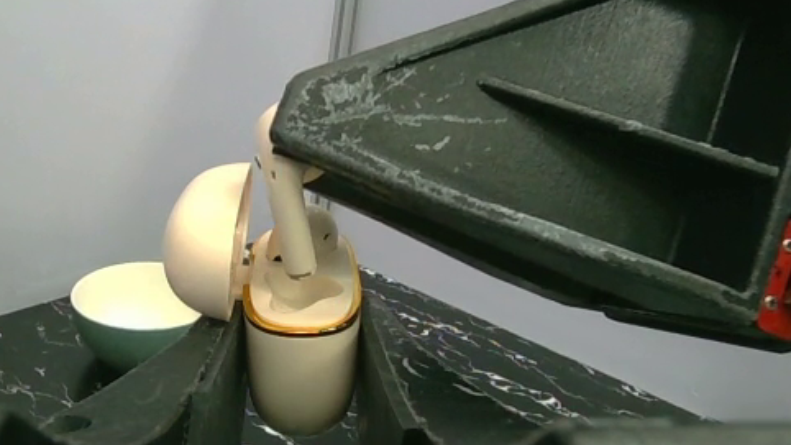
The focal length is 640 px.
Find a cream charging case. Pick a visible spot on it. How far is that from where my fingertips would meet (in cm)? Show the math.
Where the fingertips would meet: pixel (299, 311), depth ~ 14.9 cm
Cream charging case: pixel (302, 324), depth ~ 11.3 cm
Ahead = object depth - fingertip depth = 11.3 - 14.9 = -3.6 cm
Right of the fingertips ~ 0.1 cm
Down from the fingertips ~ -0.2 cm
Total distance = sqrt(ahead**2 + right**2 + down**2) = sqrt((-3.6)**2 + 0.1**2 + (-0.2)**2) = 3.6 cm
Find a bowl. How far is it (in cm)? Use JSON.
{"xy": [128, 312], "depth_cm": 71.4}
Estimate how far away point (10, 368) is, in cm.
65.0
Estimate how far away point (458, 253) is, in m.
0.13
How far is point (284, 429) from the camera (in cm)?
12.2
